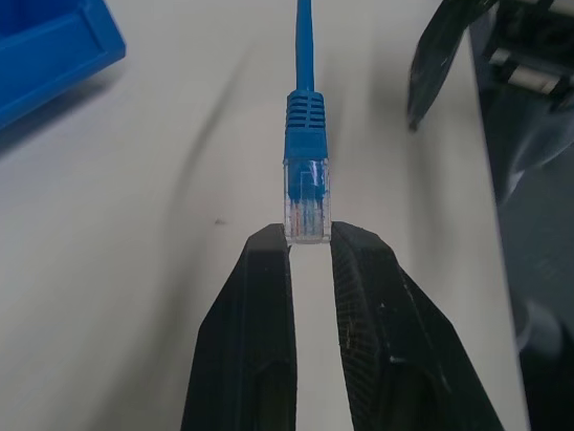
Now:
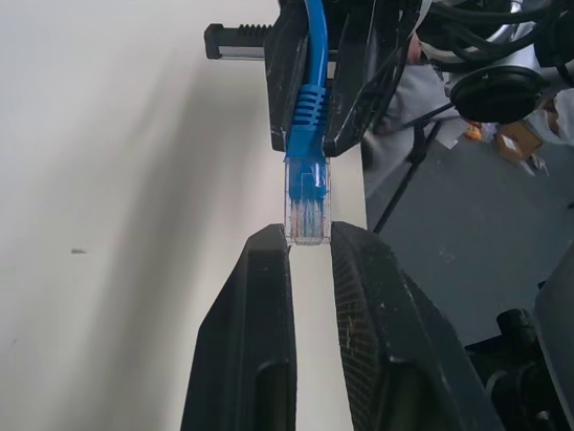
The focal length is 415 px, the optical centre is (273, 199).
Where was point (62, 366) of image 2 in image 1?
hidden
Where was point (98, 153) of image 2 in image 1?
[233, 132]
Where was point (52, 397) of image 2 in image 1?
hidden
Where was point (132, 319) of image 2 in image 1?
hidden
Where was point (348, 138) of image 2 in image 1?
moved
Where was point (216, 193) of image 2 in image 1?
[342, 177]
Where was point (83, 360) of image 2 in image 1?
hidden
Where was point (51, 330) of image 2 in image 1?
[199, 293]
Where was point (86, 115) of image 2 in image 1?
[220, 97]
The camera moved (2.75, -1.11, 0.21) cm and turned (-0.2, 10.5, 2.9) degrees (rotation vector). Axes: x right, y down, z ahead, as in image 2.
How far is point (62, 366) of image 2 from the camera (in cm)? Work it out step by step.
In image 1: hidden, so can't triangulate
Estimated depth ~ 15.2 cm
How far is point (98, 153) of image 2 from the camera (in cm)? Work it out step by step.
In image 1: (233, 132)
Lens distortion: small
Without the rotation = (233, 132) rotated by (0.2, -10.5, -2.9) degrees = (150, 132)
Parallax in x = 150 - 98 = 52 px
Pixels from centre = 150 - 273 = -123 px
Depth = (focal length * move right - pixels from centre * move ahead) / parallax = (415 * 2.75 - (-123) * 0.21) / 52 = (1141.25 - (-25.83)) / 52 = 1167.08 / 52 = 22.4 cm
